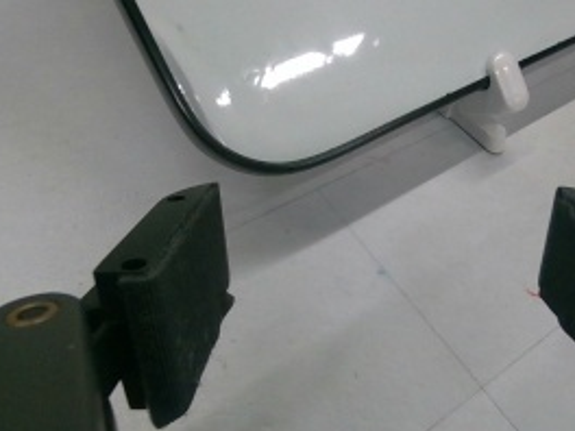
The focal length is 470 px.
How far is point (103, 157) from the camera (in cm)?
17.9
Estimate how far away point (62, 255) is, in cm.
15.5
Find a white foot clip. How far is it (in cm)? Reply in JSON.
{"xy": [478, 114], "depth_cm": 19.1}
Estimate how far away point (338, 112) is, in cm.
14.8
